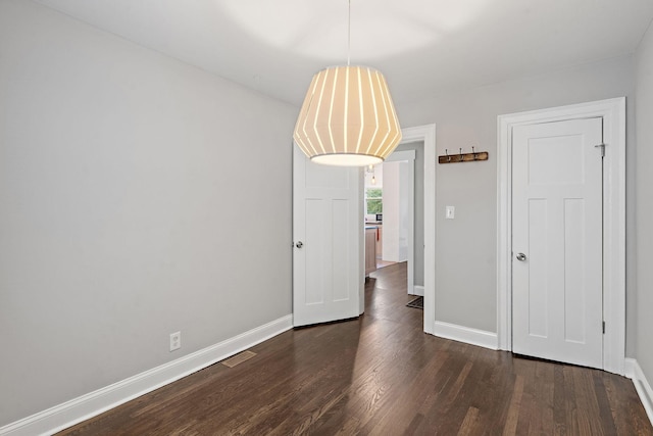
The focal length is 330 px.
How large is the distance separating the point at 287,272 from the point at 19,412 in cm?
223

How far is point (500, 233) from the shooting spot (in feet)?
9.86

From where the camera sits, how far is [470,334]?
10.4 ft

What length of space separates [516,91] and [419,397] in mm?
2633

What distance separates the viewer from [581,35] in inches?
87.2

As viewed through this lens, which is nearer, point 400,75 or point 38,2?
point 38,2

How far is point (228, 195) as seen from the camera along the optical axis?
2.94 m

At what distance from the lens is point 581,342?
269 cm

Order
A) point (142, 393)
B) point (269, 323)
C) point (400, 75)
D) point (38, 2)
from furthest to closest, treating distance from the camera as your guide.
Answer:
point (269, 323) → point (400, 75) → point (142, 393) → point (38, 2)

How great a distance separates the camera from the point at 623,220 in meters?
2.51

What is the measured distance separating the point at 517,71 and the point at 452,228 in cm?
145

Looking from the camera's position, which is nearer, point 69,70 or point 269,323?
point 69,70

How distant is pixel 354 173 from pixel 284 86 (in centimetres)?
127

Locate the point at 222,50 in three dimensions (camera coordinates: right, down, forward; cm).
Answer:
(-75, -122, 242)

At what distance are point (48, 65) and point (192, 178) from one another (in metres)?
1.07

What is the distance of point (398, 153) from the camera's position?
5.19 meters

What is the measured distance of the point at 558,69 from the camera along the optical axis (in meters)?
2.72

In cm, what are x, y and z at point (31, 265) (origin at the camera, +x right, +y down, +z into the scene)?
(-163, 26, 183)

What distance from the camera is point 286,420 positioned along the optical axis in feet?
6.59

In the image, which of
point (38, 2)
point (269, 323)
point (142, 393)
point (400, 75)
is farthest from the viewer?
point (269, 323)

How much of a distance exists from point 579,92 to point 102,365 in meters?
4.00

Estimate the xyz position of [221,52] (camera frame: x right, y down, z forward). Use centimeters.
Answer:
(-77, -122, 245)

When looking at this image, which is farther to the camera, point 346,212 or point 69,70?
point 346,212
